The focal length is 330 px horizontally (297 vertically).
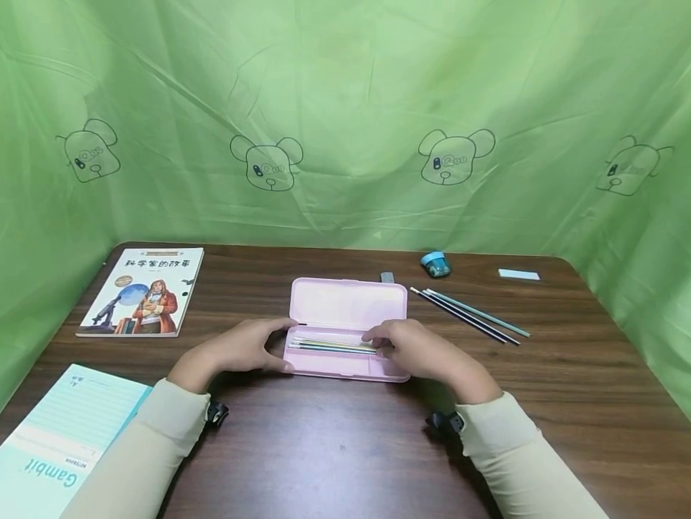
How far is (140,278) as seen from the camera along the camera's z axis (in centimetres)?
61.7

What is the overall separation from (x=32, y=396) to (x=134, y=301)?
207 millimetres

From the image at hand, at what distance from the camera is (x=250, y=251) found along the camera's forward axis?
0.73 m

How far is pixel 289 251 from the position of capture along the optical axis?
0.75 m

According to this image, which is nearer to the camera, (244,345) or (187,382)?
(187,382)

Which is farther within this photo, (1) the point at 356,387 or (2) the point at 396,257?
(2) the point at 396,257

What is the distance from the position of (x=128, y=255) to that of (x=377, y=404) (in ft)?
1.92

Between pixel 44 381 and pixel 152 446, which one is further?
pixel 44 381

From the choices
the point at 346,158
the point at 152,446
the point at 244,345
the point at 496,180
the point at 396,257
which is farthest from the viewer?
the point at 396,257

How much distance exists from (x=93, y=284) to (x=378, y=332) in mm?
565

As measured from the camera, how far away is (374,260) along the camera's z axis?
0.74m

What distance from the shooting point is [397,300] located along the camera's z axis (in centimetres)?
59.7

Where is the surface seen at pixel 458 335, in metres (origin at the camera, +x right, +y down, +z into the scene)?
(0.194, 0.146, 0.609)

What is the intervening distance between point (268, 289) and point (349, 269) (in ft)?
0.58

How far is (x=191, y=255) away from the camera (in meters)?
0.68

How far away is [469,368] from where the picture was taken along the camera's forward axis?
0.42 m

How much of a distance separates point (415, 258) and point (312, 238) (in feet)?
0.76

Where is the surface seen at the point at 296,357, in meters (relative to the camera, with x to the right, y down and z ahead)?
(-0.079, 0.175, 0.533)

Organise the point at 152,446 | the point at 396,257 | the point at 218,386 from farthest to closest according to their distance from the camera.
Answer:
the point at 396,257
the point at 218,386
the point at 152,446

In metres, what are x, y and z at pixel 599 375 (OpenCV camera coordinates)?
(0.400, 0.204, 0.583)

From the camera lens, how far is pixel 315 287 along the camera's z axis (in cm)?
58.4

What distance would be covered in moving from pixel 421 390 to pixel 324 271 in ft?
1.00

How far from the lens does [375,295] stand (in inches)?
23.38
